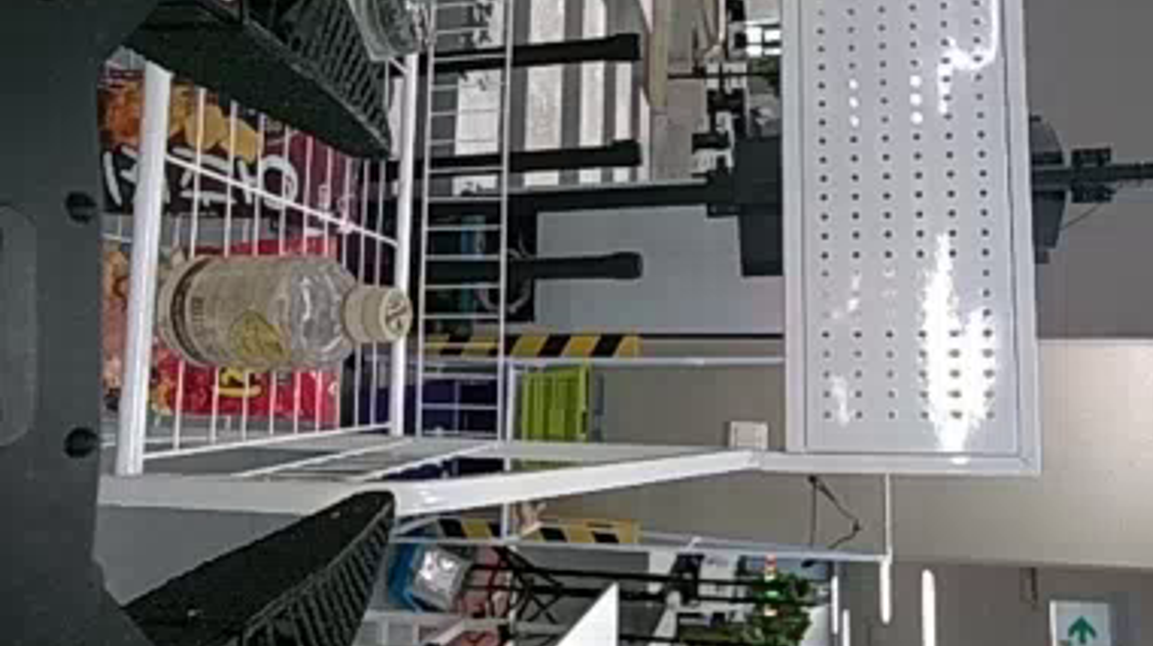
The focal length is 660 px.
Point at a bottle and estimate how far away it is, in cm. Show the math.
Pixel: (256, 313)
Edge pixels: (285, 259), (285, 368)
Size in the image = 368 - 259 = 109 px
Actual size: about 5.7 cm
Distance = focal length * actual size / size in the image = 660 * 5.7 / 109 = 34.5 cm
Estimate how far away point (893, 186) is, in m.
0.531
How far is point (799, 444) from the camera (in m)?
0.524
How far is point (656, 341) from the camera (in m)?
2.271
